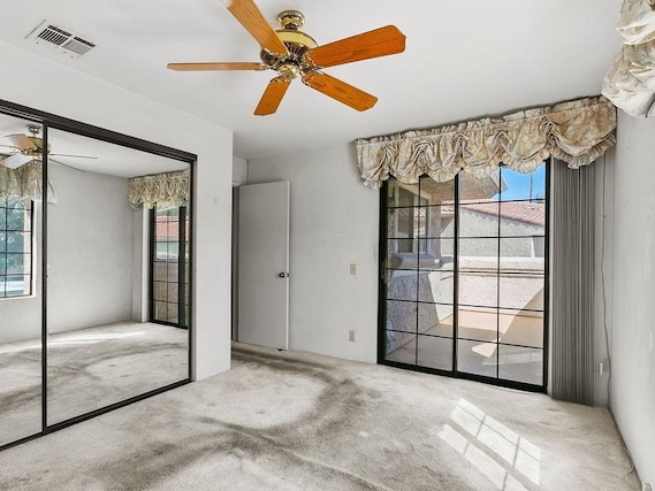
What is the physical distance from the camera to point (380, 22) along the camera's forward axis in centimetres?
195

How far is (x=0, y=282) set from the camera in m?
2.26

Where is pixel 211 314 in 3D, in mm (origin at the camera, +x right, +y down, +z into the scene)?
(-1093, 647, 3461)

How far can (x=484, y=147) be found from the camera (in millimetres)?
3285

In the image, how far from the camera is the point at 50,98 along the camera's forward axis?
2.31 m

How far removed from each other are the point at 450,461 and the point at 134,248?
2687 mm

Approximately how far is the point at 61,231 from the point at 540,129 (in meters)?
3.65

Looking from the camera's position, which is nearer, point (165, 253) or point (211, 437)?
point (211, 437)

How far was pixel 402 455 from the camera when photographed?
2205 mm

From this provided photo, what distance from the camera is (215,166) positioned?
352cm

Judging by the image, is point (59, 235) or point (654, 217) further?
point (59, 235)

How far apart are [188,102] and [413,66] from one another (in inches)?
70.0

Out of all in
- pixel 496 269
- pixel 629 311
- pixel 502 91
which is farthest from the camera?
pixel 496 269

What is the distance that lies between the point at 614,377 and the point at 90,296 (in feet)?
12.6

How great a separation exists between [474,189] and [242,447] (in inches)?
113

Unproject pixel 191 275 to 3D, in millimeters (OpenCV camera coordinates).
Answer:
(-1218, 268, 3296)

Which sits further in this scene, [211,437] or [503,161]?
[503,161]

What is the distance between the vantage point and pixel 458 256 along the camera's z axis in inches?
142

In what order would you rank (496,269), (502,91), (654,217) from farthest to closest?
(496,269) → (502,91) → (654,217)

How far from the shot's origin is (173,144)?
3.12m

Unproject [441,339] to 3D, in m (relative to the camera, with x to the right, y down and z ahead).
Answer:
(1.11, 0.93, 3.71)

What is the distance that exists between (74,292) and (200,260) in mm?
1032

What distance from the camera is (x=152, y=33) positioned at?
203 centimetres
